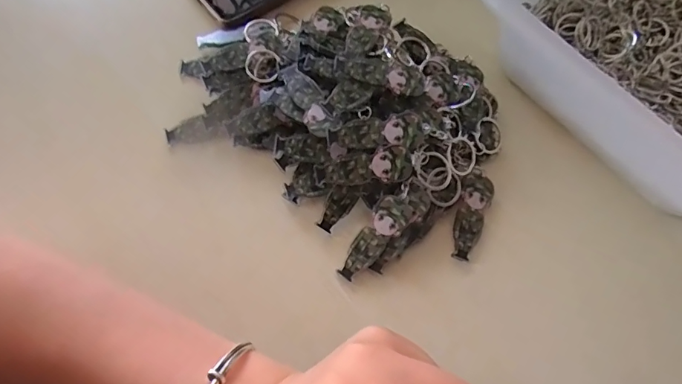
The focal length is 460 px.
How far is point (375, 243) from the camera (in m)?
0.279
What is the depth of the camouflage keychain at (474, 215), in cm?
29.6
